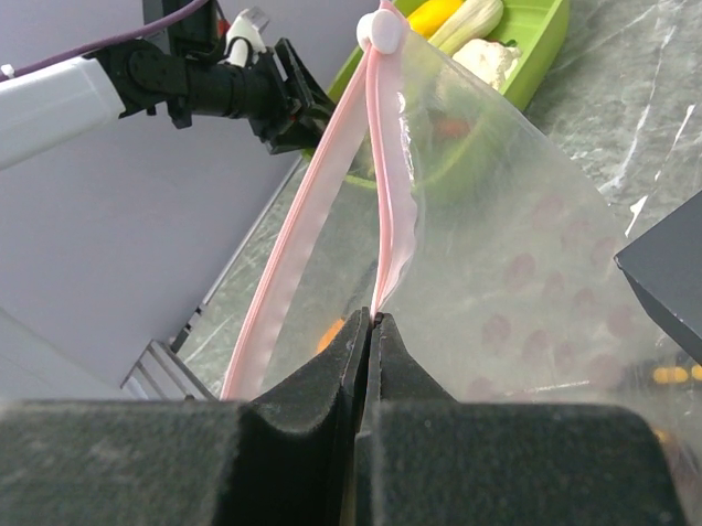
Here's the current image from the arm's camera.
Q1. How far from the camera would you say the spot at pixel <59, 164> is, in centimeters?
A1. It's 63.5 centimeters away.

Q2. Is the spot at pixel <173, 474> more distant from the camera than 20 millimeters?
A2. Yes

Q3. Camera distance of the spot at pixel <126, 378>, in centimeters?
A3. 78.4 centimeters from the camera.

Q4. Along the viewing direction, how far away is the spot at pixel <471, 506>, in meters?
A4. Approximately 0.028 meters.

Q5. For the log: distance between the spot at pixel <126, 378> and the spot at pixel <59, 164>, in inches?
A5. It's about 13.5 inches.

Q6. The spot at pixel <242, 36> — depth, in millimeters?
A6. Roughly 574 millimeters from the viewpoint.

